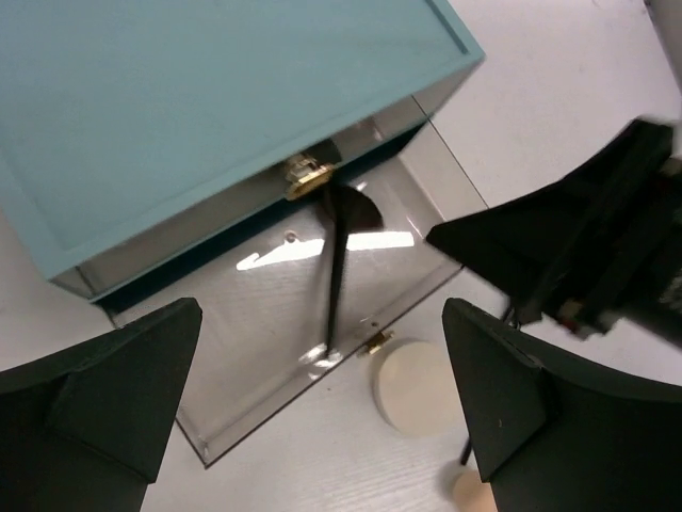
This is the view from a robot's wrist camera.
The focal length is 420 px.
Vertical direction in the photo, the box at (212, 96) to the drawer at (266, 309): down.
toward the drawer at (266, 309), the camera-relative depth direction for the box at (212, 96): farther
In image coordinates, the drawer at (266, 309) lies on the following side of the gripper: left.
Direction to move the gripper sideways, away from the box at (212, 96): right.
